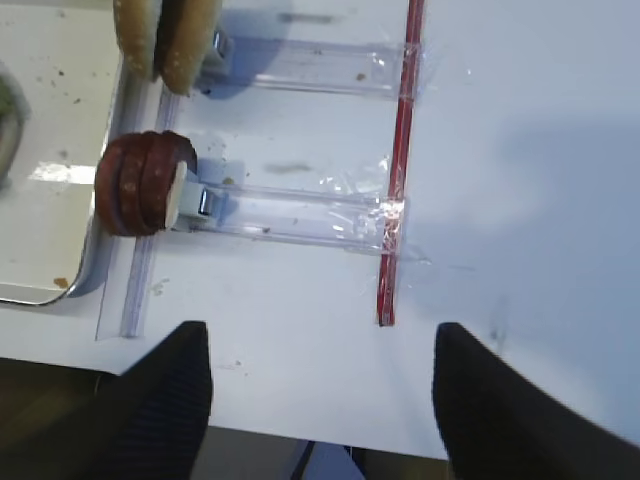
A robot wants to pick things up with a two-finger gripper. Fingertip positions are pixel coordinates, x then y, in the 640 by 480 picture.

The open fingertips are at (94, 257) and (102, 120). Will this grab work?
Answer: No

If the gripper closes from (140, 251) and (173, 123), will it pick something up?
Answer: Yes

